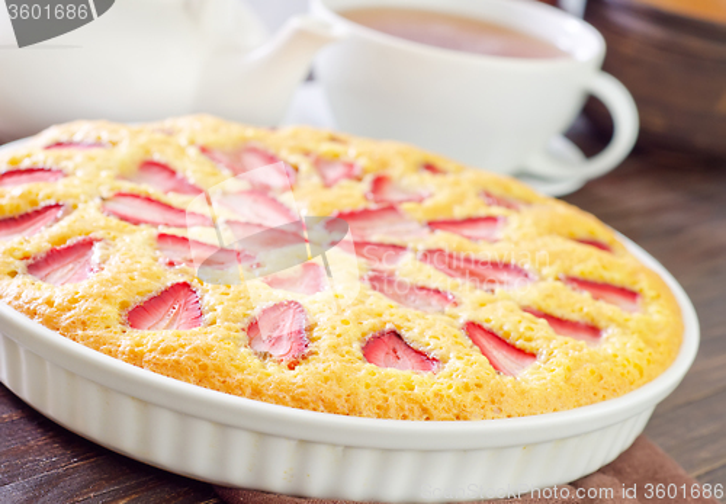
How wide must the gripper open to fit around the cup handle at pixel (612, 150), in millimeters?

31 mm

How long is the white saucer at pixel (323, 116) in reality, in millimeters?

130 mm

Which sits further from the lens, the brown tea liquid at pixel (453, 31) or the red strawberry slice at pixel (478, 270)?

the brown tea liquid

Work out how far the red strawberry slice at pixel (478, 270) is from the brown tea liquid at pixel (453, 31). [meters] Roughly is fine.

0.15 m

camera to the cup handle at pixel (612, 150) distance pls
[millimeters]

440 mm

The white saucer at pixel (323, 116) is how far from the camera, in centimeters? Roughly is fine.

46 cm

